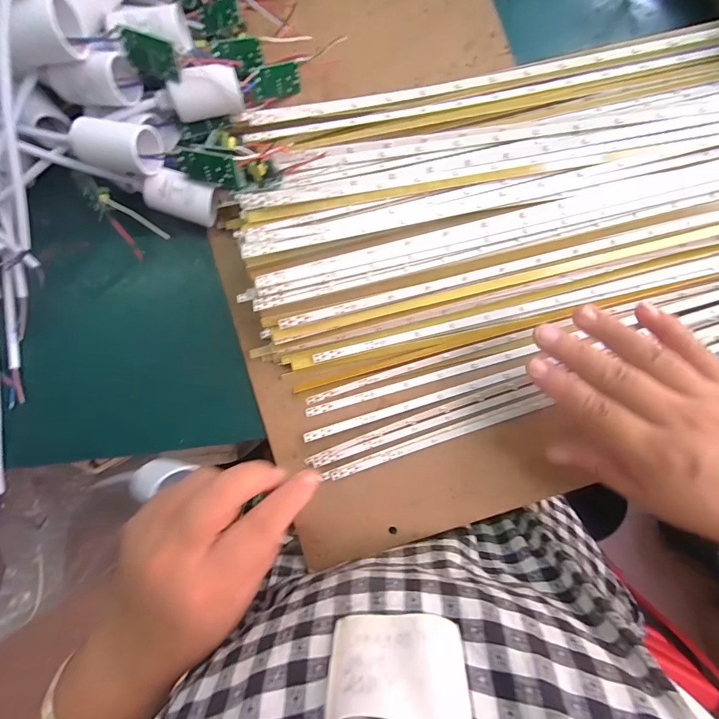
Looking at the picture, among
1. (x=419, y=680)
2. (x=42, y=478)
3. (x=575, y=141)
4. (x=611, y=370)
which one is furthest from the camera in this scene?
(x=42, y=478)

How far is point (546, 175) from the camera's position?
0.751 feet

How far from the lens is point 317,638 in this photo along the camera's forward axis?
0.544 feet

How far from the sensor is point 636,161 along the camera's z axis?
0.224 m

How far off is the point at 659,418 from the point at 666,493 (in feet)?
0.140

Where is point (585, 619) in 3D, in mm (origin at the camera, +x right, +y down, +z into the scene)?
(120, 138, 187)

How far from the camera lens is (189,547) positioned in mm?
166

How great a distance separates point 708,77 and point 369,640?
0.393 metres

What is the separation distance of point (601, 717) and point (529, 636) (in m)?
0.031

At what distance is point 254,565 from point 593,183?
0.301m

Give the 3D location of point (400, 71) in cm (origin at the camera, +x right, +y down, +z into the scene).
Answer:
(3.2, -22.4, 27.3)

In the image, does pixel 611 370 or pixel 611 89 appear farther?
pixel 611 89

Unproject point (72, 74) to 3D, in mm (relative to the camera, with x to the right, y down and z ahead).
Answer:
(-169, -168, 208)

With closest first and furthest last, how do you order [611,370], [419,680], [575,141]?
1. [419,680]
2. [611,370]
3. [575,141]

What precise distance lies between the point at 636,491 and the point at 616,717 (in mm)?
108

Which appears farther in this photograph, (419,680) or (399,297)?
(399,297)

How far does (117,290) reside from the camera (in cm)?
33.4

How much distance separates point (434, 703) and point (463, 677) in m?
0.018

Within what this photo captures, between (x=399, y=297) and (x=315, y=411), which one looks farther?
(x=315, y=411)

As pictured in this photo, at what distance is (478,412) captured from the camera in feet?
0.840

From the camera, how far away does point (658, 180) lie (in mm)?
225

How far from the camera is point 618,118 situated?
22.9 cm

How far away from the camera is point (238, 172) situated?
232mm
